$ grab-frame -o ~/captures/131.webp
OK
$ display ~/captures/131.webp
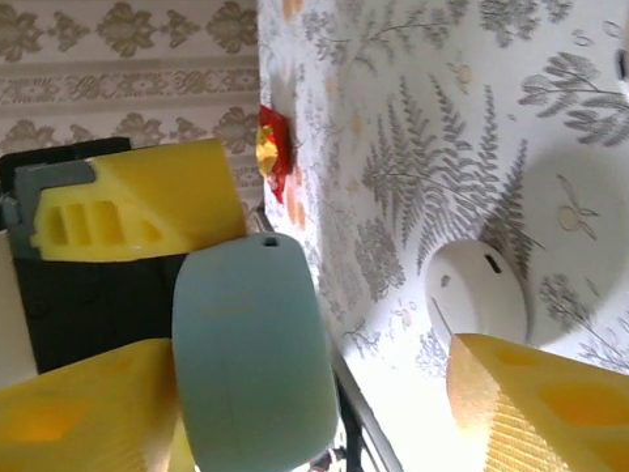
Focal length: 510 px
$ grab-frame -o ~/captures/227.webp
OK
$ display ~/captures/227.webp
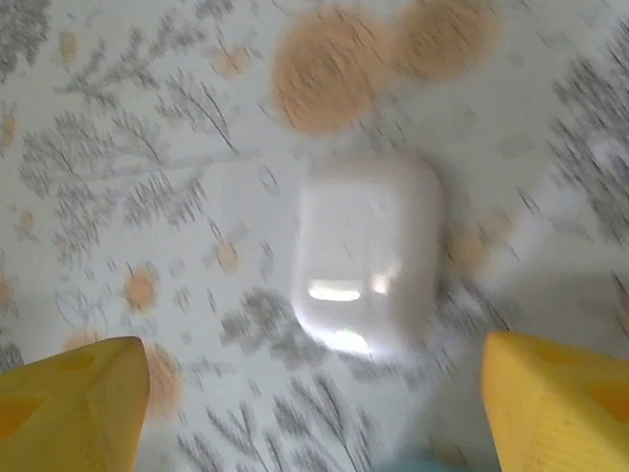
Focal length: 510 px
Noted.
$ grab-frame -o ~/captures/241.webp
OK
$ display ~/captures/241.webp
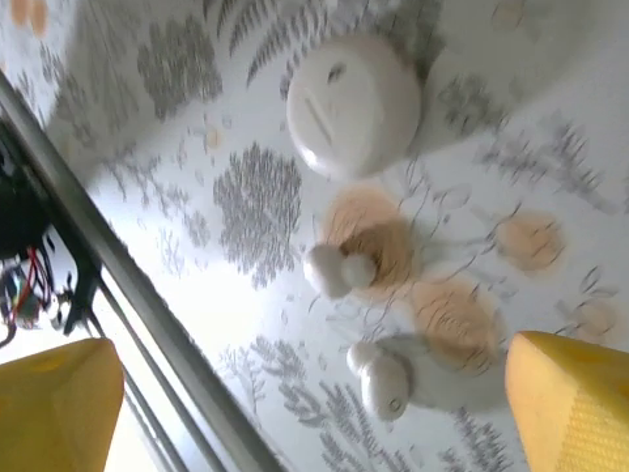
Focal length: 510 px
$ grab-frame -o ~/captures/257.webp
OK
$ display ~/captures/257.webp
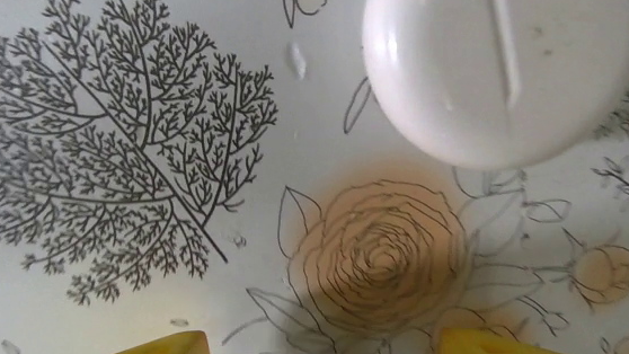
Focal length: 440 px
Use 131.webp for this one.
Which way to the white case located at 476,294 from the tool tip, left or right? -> right
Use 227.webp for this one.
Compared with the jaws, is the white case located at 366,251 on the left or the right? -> right
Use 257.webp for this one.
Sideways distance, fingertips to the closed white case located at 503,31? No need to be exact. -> right 0.03 meters
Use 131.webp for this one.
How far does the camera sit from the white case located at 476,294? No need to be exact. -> 0.18 meters
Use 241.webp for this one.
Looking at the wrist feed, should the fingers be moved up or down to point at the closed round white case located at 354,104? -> up
